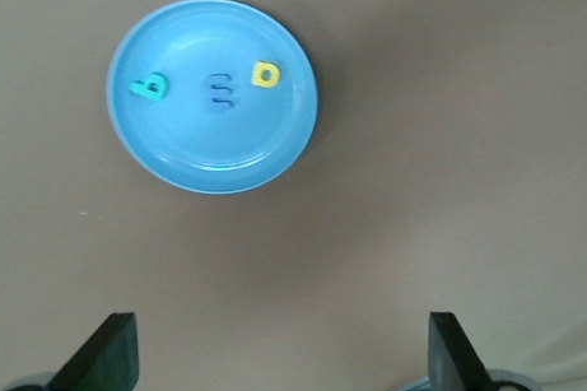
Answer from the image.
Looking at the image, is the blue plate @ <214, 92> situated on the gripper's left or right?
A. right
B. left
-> B
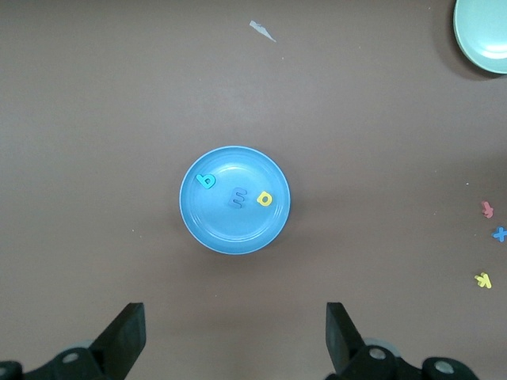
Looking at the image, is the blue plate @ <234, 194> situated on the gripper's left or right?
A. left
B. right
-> A
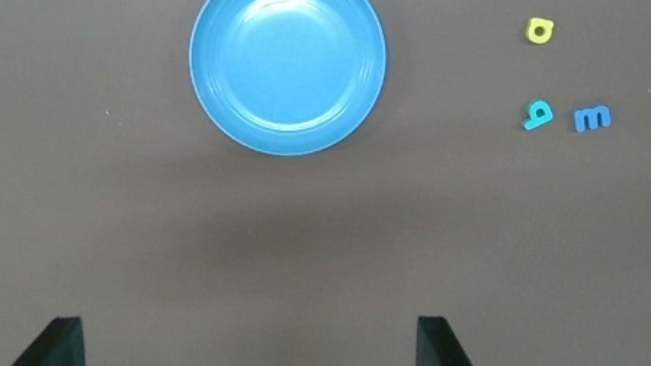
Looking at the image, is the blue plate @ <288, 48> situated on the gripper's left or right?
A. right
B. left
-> A
